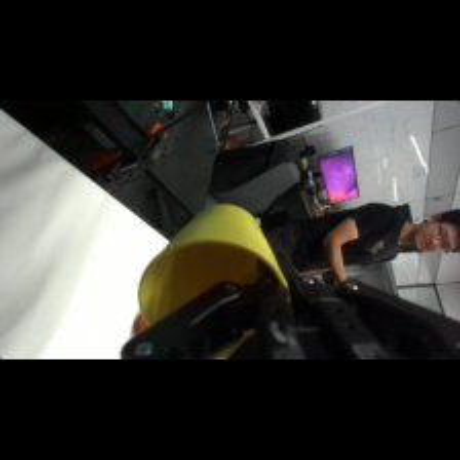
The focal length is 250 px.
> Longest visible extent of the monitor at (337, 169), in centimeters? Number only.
49.0
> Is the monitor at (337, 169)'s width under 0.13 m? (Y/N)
N
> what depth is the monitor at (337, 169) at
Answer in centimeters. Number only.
247.8
